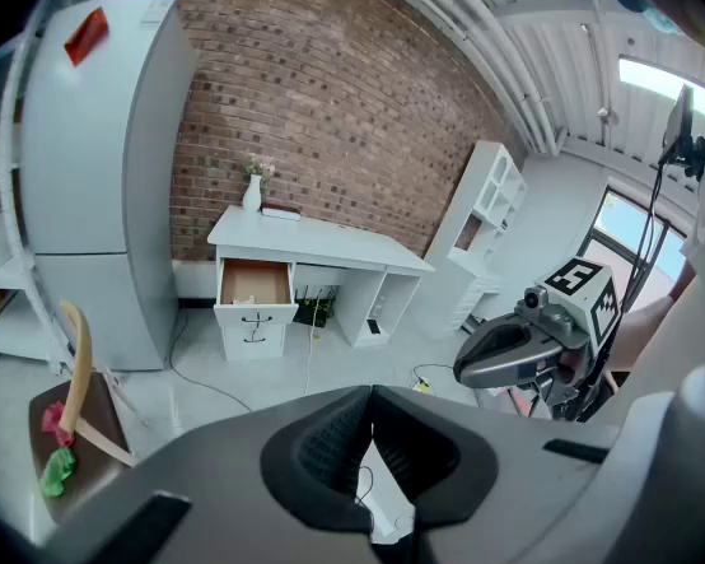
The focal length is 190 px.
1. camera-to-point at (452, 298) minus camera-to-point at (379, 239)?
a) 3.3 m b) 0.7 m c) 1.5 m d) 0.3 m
d
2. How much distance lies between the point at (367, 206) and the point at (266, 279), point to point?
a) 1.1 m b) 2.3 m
a
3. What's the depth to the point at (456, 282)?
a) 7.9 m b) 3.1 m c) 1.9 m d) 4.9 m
c
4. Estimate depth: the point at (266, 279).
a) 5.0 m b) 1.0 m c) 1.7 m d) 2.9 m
b
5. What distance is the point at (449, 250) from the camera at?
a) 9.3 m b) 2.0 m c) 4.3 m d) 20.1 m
b
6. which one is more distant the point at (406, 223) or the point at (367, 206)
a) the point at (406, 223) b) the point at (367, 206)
a
